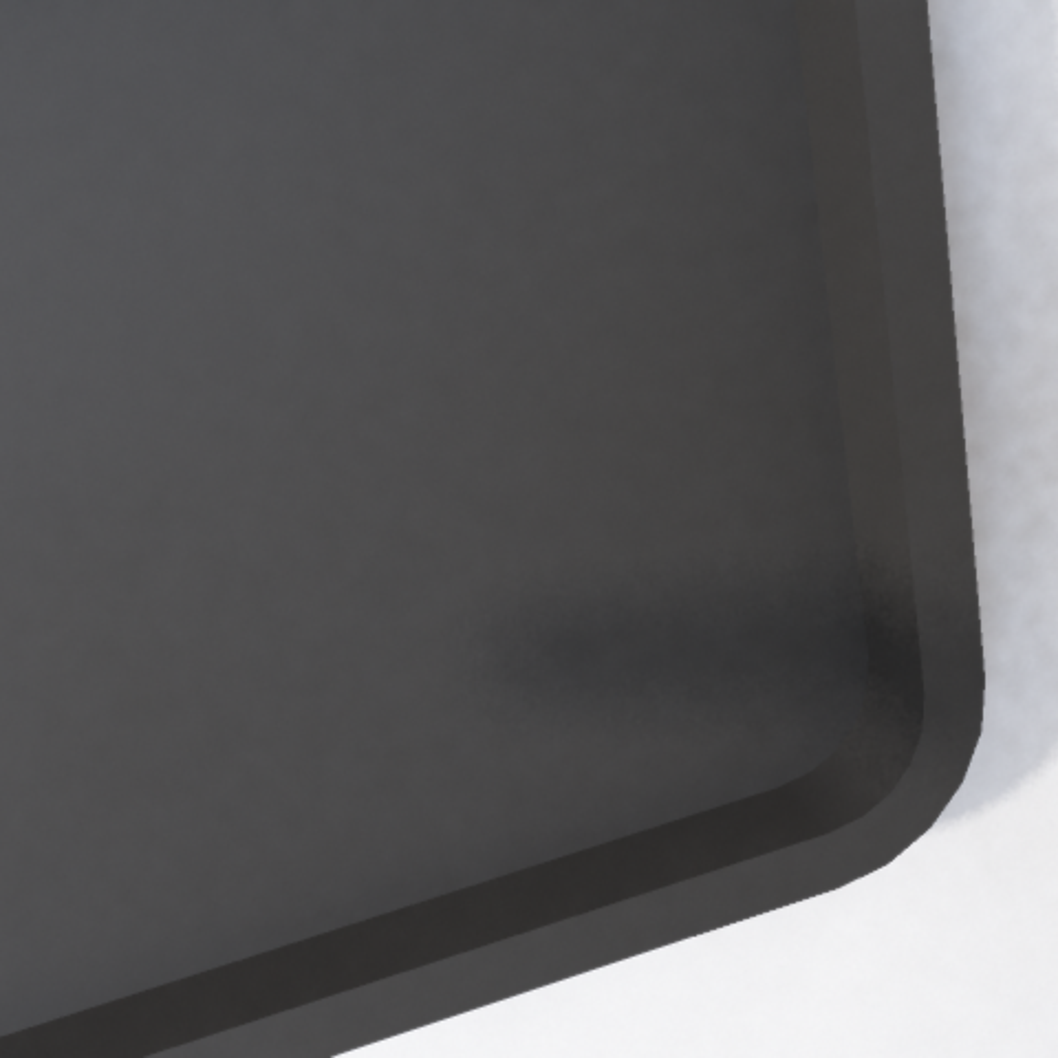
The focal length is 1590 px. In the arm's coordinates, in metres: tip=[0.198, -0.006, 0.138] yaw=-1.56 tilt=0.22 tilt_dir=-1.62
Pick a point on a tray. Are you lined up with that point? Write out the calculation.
Tray: at (164, 508)
Spot straight below the gripper: (189, 648)
Gap right in the image ≈ -0.003 m
Gap up in the image ≈ 0.014 m
Image right, in the arm's axes = (cos(yaw), sin(yaw)) = (cos(-1.56), sin(-1.56)) = (0.011, -1.000)
Image up, in the arm's axes = (-sin(yaw), cos(yaw)) = (1.000, 0.011)
Move = gap right * image right + gap up * image up = -0.003 * (0.011, -1.000) + 0.014 * (1.000, 0.011) = (0.014, 0.003) m
Target = tip + move = (0.198, -0.006) + (0.014, 0.003) = (0.212, -0.003) m
Length of the move = sqrt(0.014^2 + 0.003^2) = 0.014 m
Lined up (within 0.02 m)? 0.014 < 0.02, so yes
